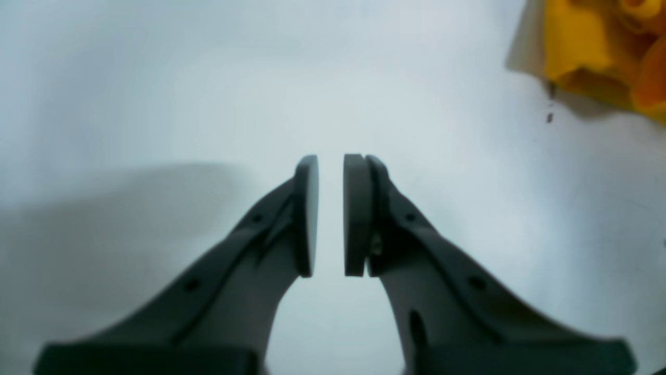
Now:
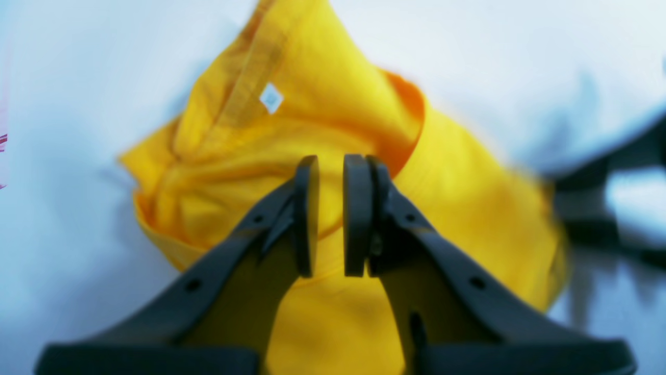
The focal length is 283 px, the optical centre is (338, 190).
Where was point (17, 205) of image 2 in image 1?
out of view
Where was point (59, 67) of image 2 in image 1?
out of view
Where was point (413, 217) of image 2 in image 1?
on the gripper
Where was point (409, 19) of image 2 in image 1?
out of view
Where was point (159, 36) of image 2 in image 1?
out of view
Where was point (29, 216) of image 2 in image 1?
out of view
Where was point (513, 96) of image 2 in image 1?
out of view
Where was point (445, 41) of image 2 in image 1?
out of view
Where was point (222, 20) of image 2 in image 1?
out of view
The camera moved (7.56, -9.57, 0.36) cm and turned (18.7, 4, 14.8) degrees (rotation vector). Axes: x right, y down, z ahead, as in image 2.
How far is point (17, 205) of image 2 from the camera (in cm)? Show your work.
In image 1: out of view, so can't triangulate
Depth: about 20.4 cm
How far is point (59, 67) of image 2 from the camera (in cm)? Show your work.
In image 1: out of view, so can't triangulate
Depth: about 22.2 cm
